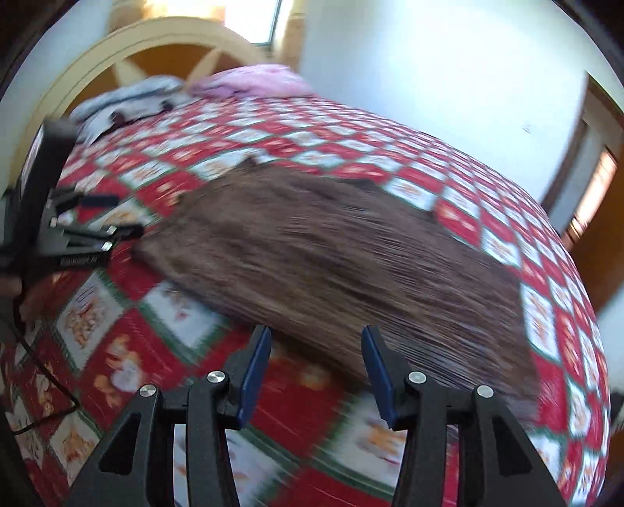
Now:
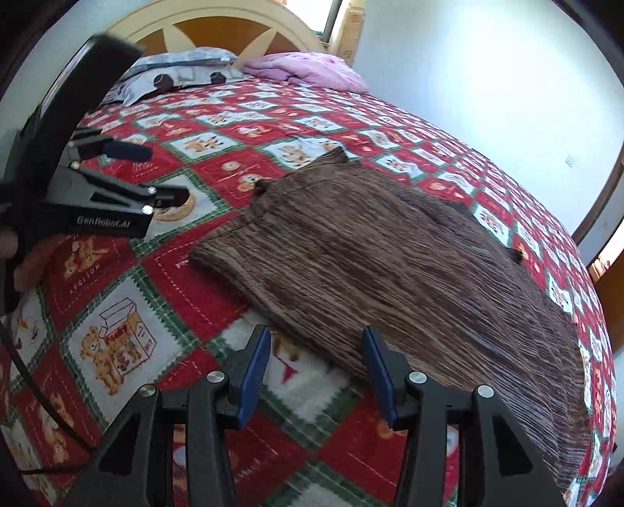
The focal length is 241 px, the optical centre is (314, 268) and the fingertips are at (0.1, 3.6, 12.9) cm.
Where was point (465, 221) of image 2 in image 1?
[361, 193]
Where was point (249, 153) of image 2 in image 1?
[180, 174]
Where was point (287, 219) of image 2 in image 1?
[195, 218]
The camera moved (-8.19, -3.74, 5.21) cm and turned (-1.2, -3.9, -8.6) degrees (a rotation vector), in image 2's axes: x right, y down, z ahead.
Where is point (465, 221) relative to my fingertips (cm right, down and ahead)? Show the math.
Match in image 1: (361, 193)
Lens distortion: too large to triangulate
Estimated depth ≈ 23.5 cm
Right of the camera ≈ 17.4 cm
Down from the camera ≈ -5.5 cm
Offset = (right, down, depth) − fingertips = (17.4, -5.5, 23.5) − (0.1, 3.6, 12.9) = (17.3, -9.1, 10.6) cm
If I closed now, would that point be between the fingertips? no
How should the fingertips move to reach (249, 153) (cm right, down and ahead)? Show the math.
Match in image 1: (180, 174)
Lens distortion: too large to triangulate
Estimated depth ≈ 26.6 cm
Right of the camera ≈ -8.1 cm
Down from the camera ≈ -14.3 cm
Offset = (right, down, depth) − fingertips = (-8.1, -14.3, 26.6) − (0.1, 3.6, 12.9) = (-8.2, -17.9, 13.7) cm
If I closed now, would that point be between the fingertips? no
